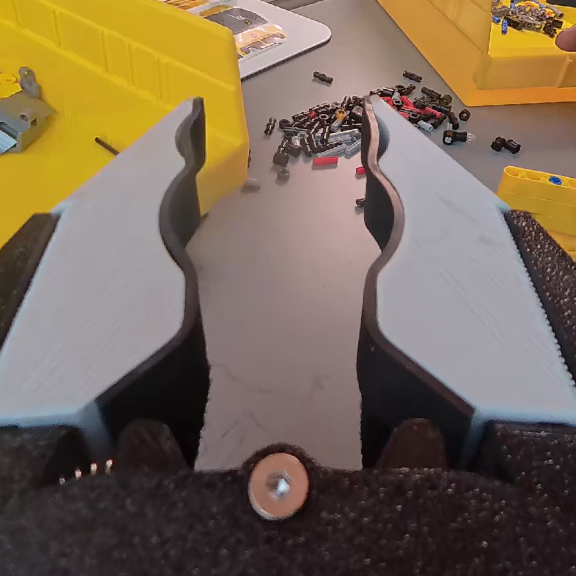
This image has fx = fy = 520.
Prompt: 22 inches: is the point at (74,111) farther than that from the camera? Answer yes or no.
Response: No.

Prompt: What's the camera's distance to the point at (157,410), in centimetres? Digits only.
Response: 7.5

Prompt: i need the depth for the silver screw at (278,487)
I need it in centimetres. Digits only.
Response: 6.0

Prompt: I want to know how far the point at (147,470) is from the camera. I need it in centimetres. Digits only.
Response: 6.3

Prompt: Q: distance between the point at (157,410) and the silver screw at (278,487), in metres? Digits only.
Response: 0.023

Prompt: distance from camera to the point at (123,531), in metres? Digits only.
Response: 0.056

